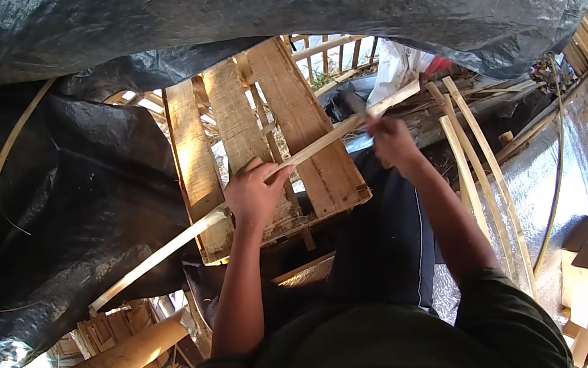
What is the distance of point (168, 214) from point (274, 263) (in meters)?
0.40

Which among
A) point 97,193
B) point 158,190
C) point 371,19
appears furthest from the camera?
point 158,190

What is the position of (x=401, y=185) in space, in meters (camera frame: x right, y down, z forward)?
(0.233, 0.004, 0.496)

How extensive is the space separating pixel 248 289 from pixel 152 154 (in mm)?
630

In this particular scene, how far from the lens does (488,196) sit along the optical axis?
19.93 inches

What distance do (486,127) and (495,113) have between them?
0.332 ft

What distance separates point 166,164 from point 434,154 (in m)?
1.18

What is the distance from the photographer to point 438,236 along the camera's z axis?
1.199 feet

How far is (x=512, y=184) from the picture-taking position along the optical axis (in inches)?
19.42

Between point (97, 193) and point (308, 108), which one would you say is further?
point (97, 193)

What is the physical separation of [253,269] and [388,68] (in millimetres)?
852

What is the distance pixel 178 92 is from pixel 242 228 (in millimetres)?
392

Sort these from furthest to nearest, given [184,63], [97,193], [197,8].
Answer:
[97,193] → [184,63] → [197,8]

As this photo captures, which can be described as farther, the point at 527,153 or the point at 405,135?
the point at 527,153

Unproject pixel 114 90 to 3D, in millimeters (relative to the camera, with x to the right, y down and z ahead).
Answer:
(-601, -306, 605)

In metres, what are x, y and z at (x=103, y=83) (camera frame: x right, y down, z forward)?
(-0.598, -0.307, 0.539)

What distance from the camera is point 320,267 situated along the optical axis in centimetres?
60.1

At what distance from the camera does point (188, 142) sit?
50.6cm

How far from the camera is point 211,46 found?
499 mm

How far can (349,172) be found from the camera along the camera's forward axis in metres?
0.46

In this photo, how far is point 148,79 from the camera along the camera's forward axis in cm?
52.0

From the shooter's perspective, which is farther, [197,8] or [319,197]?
[319,197]

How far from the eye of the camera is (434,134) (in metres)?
0.97
